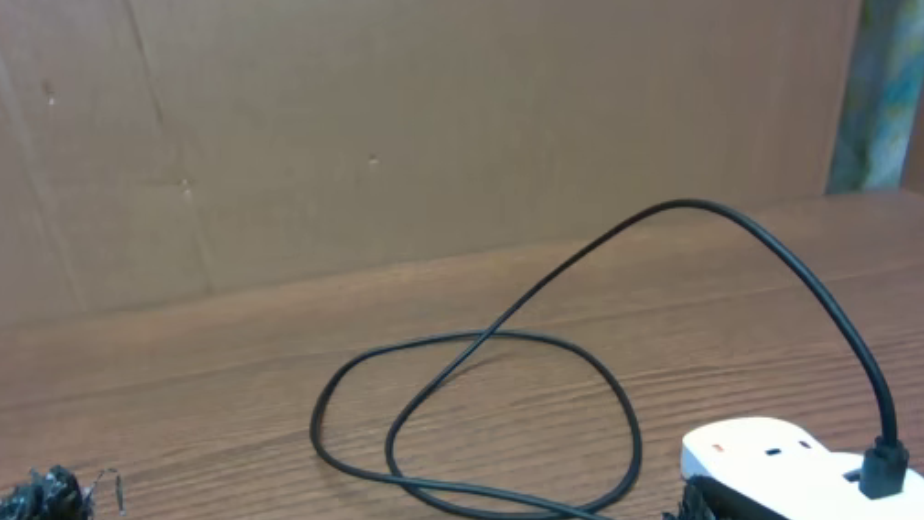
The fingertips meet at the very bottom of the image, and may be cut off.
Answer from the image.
| the black plug at <886, 460> horizontal side vs hand | right |
| the black plug at <886, 460> forward distance from tips along the gripper's axis (centimetres) | 4.6 |
